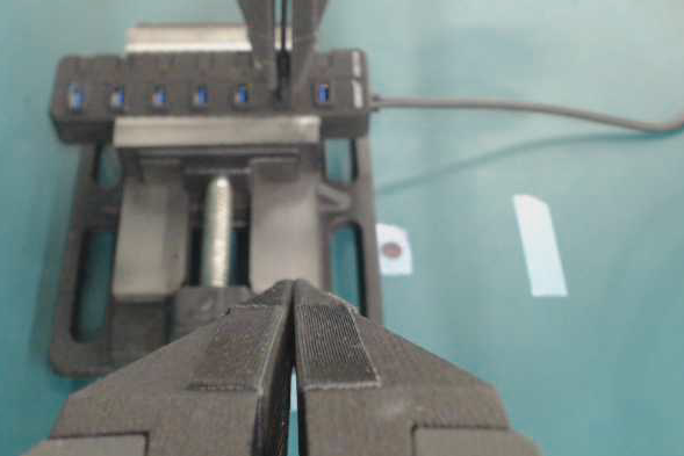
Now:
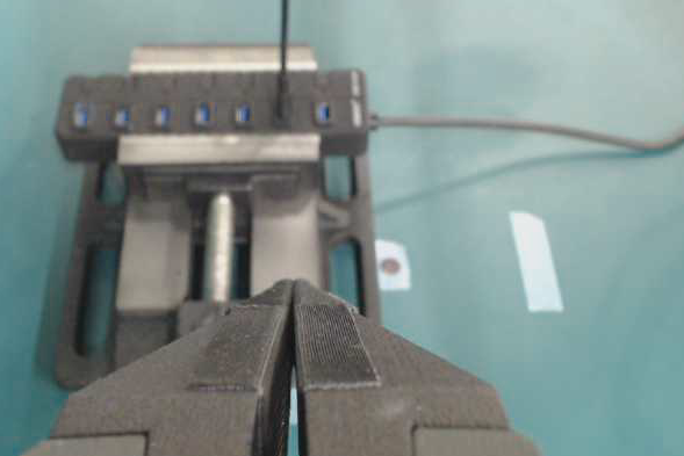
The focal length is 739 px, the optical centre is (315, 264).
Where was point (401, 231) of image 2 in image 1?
[402, 214]
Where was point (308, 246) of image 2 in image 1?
[308, 230]
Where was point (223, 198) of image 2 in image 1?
[221, 182]
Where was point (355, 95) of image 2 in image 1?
[357, 76]
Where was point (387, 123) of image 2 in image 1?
[388, 104]
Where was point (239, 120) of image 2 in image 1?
[238, 101]
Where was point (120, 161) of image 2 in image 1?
[116, 144]
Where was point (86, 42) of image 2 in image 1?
[82, 22]
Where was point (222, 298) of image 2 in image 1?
[220, 284]
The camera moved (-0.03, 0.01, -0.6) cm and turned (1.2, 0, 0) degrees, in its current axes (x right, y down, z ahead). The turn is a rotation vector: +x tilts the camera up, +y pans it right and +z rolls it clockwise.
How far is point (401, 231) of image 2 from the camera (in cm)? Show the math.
Match in image 1: (402, 214)
Lens distortion: small
Without the rotation = (402, 214) rotated by (-1.2, 0, 0) degrees = (402, 230)
Parallax in x = 402 - 401 = 1 px, too small to triangulate
Estimated depth ≈ 40.6 cm
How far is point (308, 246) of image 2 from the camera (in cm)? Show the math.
Match in image 1: (308, 230)
Lens distortion: small
Without the rotation = (308, 230) rotated by (-1.2, 0, 0) degrees = (308, 245)
Parallax in y = 245 - 246 = -1 px, too small to triangulate
Estimated depth ≈ 37.2 cm
